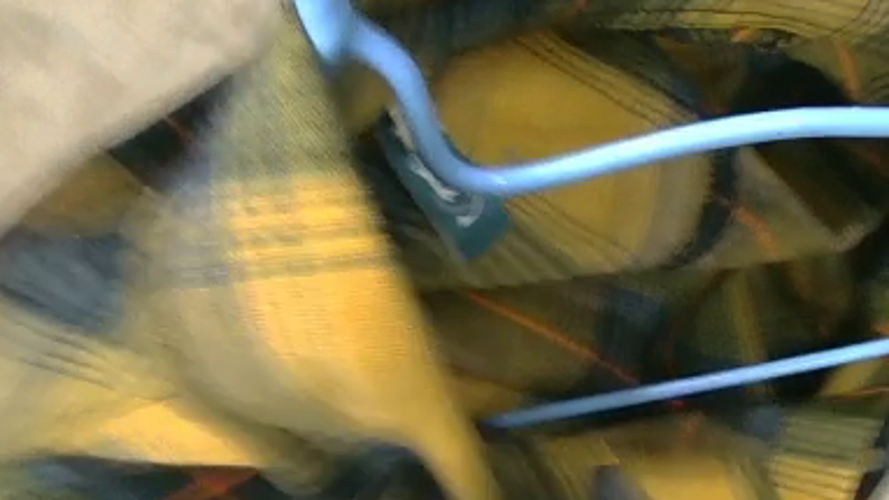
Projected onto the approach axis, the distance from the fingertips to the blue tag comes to 0.052 m.
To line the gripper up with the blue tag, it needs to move 0.008 m to the left.
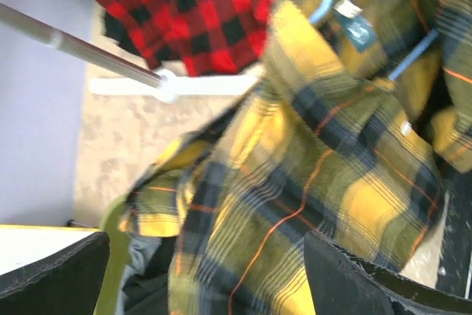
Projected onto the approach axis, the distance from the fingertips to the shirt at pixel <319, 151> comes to 0.115 m.
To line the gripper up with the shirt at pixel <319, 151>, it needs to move 0.086 m to the right.
